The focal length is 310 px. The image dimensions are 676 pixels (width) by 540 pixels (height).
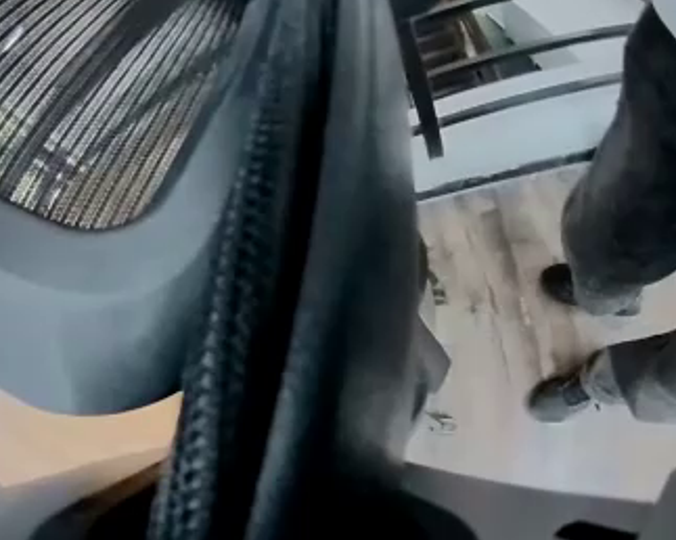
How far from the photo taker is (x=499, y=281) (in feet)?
3.337

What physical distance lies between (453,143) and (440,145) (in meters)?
0.091

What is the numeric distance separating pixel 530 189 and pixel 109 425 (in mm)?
1358

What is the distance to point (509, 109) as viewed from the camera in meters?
1.077

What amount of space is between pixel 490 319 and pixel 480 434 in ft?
1.123

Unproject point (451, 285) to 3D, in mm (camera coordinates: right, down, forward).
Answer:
(376, 48, 1070)

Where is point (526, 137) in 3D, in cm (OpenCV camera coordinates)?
(68.1, -46.7, 107.5)

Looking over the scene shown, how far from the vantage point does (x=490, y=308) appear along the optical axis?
3.260 ft

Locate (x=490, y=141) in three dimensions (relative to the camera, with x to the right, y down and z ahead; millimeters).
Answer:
(564, -461, 1124)

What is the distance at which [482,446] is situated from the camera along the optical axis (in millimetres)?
834

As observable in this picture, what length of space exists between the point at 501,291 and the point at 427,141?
0.546 meters

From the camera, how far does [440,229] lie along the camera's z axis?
1161mm

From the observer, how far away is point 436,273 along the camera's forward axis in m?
1.105

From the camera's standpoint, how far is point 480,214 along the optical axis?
1126mm

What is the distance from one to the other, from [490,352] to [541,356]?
14.8 centimetres

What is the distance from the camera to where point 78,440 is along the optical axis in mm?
356

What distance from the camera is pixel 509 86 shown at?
110.7 centimetres
